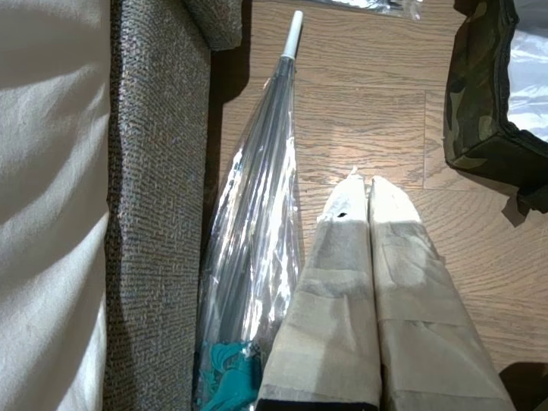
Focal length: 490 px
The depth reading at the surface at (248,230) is 23.7 inches.
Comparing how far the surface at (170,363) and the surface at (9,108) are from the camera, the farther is the surface at (170,363).
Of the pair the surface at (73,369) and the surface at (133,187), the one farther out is the surface at (133,187).
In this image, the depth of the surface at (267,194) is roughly 24.3 inches.
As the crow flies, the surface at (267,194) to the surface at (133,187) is 11.3 inches.
